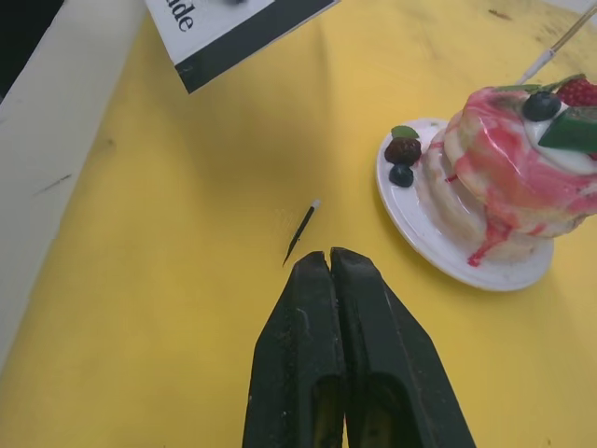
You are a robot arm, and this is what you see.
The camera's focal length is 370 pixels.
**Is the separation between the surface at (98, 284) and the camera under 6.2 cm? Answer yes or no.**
No

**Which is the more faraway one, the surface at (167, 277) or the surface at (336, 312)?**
The surface at (167, 277)

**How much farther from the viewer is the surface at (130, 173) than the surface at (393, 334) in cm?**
11.5 cm

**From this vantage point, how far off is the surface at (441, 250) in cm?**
19.0 cm

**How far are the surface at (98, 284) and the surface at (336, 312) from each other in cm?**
12.2 cm

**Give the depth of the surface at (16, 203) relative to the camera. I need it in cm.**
16.3 cm

